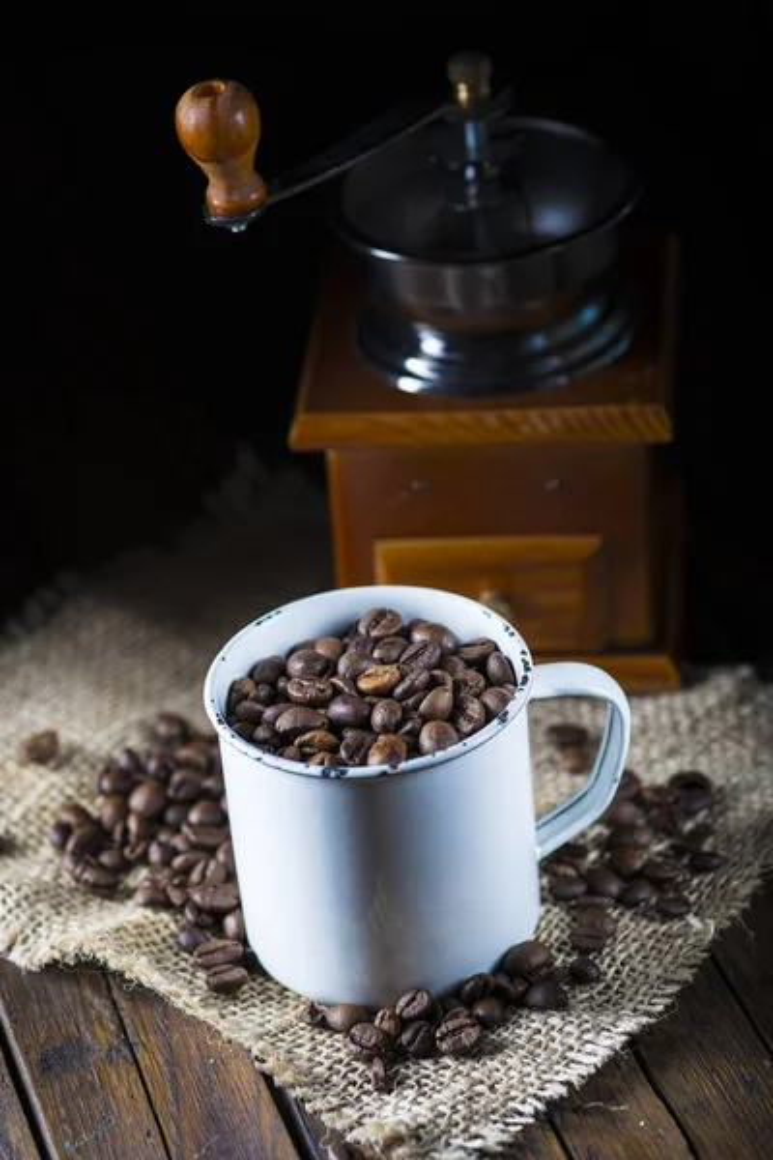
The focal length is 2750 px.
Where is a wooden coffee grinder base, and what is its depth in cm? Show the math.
Location: (515, 484)
Opposite edges: (302, 379), (681, 569)
Size in the image = √((681 - 302)² + (569 - 379)²) = 424 px
Actual size ≈ 13.0 cm
Depth = focal length · actual size / size in the image = 2750 · 13.0 / 424 = 84.3 cm
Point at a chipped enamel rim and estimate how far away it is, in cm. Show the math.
Location: (327, 627)
Opposite edges: (203, 689), (532, 662)
Size in the image = √((532 - 203)² + (689 - 662)²) = 330 px
Actual size ≈ 8.7 cm
Depth = focal length · actual size / size in the image = 2750 · 8.7 / 330 = 72.5 cm
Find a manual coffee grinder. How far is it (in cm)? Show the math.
Location: (484, 360)
Opposite edges: (373, 122), (640, 691)
Size in the image = √((640 - 373)² + (691 - 122)²) = 629 px
Actual size ≈ 19.0 cm
Depth = focal length · actual size / size in the image = 2750 · 19.0 / 629 = 83.1 cm
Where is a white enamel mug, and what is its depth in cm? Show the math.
Location: (402, 826)
Opposite edges: (279, 981), (526, 648)
Size in the image = √((526 - 279)² + (981 - 648)²) = 415 px
Actual size ≈ 10.7 cm
Depth = focal length · actual size / size in the image = 2750 · 10.7 / 415 = 70.9 cm
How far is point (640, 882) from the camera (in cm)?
77.0
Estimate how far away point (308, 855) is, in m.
0.704
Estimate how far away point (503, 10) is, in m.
0.901
